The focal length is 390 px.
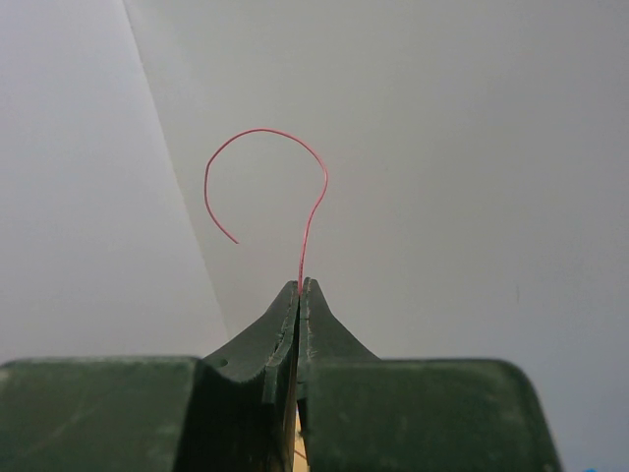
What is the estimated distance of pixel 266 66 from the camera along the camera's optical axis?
1.907 feet

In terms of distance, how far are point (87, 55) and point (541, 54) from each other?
2.370ft

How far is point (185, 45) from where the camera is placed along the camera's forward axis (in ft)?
2.226

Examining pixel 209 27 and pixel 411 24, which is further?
pixel 209 27

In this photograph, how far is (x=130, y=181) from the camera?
75.2cm

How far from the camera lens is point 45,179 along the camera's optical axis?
2.123 ft

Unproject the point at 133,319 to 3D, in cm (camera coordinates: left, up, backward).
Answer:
(36.0, -15.8, -75.8)

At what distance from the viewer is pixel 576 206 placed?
0.396 meters

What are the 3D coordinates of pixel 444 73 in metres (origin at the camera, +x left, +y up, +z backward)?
(-0.143, 0.185, -0.432)

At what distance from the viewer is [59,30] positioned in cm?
65.8

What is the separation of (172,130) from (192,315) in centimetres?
39.6

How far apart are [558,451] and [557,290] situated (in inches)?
9.15

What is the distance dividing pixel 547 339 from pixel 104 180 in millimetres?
755

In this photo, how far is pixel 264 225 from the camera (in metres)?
0.722

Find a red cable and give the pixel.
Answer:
[325,182]

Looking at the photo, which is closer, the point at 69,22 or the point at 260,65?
the point at 260,65

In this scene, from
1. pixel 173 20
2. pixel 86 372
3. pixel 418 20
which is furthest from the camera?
pixel 173 20

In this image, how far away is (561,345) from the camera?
454 millimetres
